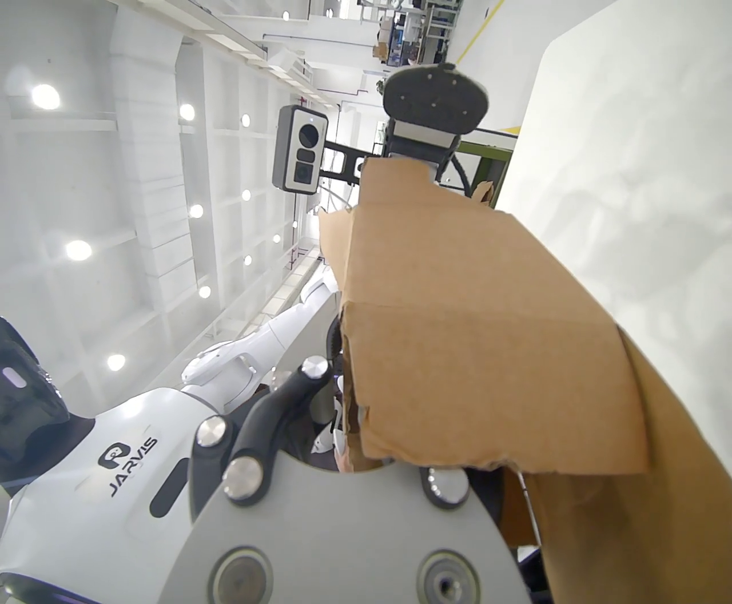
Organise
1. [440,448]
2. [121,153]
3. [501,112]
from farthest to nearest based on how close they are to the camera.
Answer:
[121,153] > [501,112] > [440,448]

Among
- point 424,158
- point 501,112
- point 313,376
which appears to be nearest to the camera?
point 313,376

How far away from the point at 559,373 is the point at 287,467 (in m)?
0.071

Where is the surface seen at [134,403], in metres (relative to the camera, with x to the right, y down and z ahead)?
(-0.327, 0.174, 0.396)

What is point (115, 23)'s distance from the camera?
2.939m

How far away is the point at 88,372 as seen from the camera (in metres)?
3.671

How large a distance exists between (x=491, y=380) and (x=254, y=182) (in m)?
6.713

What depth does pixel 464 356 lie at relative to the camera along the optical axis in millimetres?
66

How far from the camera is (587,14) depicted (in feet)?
3.878

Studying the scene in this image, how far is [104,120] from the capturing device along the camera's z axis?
130.82 inches

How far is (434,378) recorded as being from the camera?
0.206ft

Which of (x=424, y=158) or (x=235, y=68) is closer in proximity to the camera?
(x=424, y=158)

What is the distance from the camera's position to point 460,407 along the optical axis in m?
0.060

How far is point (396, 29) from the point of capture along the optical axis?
4.262 metres

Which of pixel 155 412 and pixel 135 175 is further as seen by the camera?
pixel 135 175

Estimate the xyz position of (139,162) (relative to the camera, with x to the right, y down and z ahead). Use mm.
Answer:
(-2982, -1773, 3722)

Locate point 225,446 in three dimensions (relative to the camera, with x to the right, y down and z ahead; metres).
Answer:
(-0.034, 0.042, 0.071)

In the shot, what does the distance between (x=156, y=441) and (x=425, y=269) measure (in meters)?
0.415

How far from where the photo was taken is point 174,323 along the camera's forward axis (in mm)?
4783

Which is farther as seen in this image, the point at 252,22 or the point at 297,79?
the point at 297,79

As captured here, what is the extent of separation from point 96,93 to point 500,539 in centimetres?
513.7

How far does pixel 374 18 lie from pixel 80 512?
6.750m

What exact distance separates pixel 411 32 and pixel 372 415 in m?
5.874
